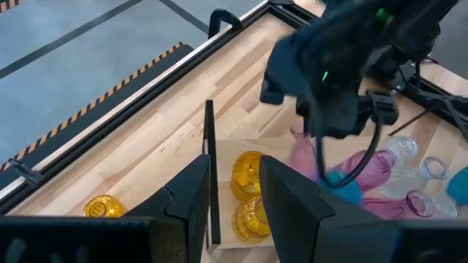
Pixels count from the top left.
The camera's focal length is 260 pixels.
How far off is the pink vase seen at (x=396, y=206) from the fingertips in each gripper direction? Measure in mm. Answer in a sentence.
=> My fingers reach the pink vase seen at (x=396, y=206) once I move 285mm right, 216mm down and 248mm forward.
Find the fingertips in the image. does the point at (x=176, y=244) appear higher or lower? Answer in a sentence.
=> The point at (x=176, y=244) is lower in the image.
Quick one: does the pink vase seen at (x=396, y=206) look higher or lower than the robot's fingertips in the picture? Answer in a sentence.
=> The pink vase seen at (x=396, y=206) is lower in the picture.
